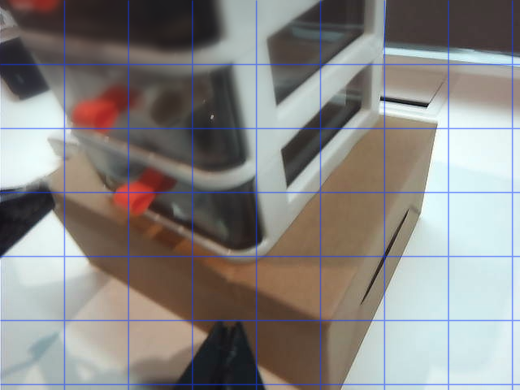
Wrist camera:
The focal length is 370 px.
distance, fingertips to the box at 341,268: 4 inches
